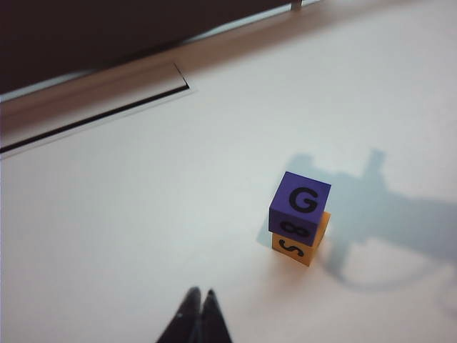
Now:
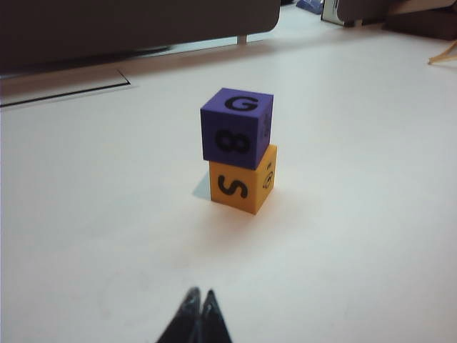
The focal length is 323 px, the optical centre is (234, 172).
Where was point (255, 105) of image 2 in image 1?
[315, 203]
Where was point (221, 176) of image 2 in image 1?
[281, 240]
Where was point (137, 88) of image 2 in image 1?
[196, 94]
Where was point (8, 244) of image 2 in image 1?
[128, 287]
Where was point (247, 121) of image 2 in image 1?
[308, 223]
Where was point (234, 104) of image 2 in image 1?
[297, 201]
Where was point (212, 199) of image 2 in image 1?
[273, 248]
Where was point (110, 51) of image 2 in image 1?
[164, 41]
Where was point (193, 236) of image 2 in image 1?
[260, 286]
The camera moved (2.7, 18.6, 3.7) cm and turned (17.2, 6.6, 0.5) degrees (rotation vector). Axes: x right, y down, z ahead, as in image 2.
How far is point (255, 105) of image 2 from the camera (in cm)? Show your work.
In image 1: (315, 203)
Lens distortion: small
Without the rotation = (315, 203) rotated by (-17.2, -6.6, -0.5) degrees = (282, 305)
Shift in y = 305 - 105 = 200 px
Pixels from centre = 305 - 172 = 133 px
Depth = (focal length * move down - pixels from centre * move ahead) / shift = (323 * 18.6 - 133 * 3.7) / 200 = (6007.8 - 492.1) / 200 = 5515.7 / 200 = 27.6 cm
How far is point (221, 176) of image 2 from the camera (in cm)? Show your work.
In image 1: (281, 240)
Lens distortion: small
Without the rotation = (281, 240) rotated by (-17.2, -6.6, -0.5) degrees = (248, 350)
Shift in y = 350 - 176 = 174 px
Pixels from centre = 350 - 172 = 178 px
Depth = (focal length * move down - pixels from centre * move ahead) / shift = (323 * 18.6 - 178 * 3.7) / 174 = (6007.8 - 658.6) / 174 = 5349.2 / 174 = 30.7 cm
